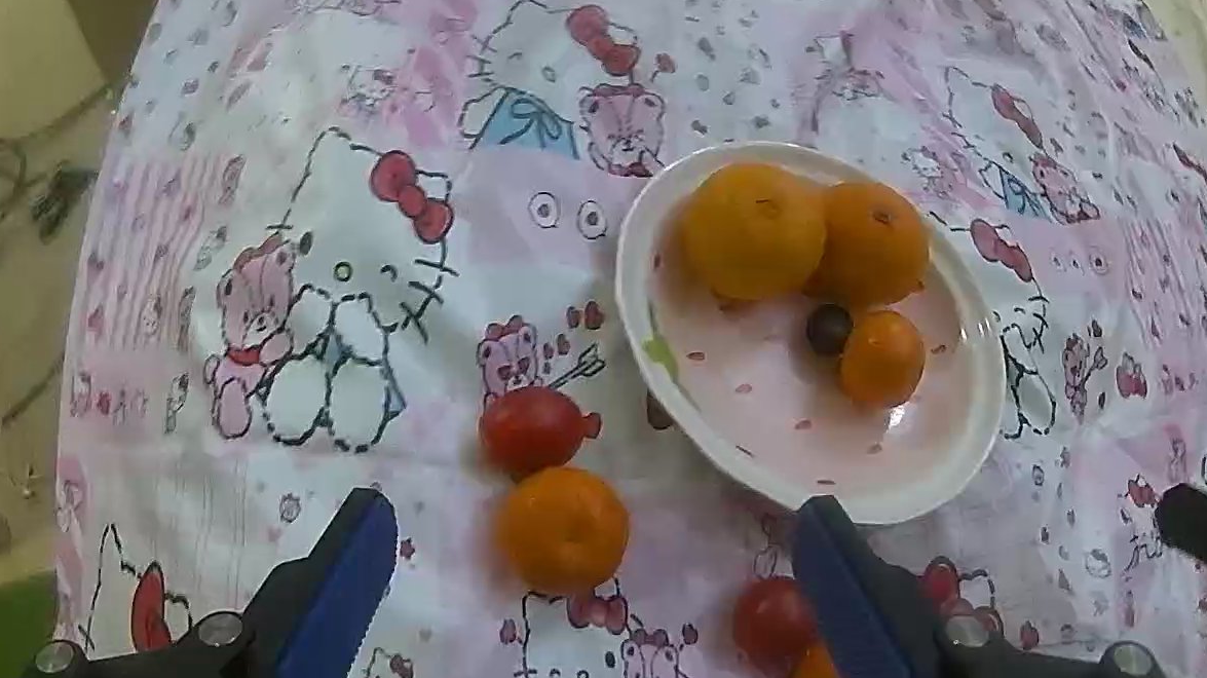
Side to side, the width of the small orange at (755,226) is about 6.3cm.
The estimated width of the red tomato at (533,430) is 3.7cm.
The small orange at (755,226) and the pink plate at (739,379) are 6.7cm apart.
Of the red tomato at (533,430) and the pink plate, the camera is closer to the red tomato.
